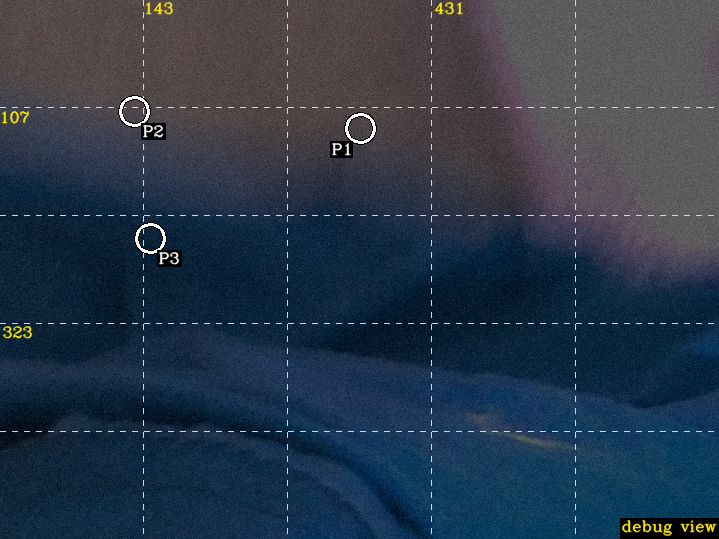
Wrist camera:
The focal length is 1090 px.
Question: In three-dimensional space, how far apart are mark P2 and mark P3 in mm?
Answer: 94

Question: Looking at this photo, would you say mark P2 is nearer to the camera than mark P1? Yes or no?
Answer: yes

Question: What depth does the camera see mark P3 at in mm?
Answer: 446

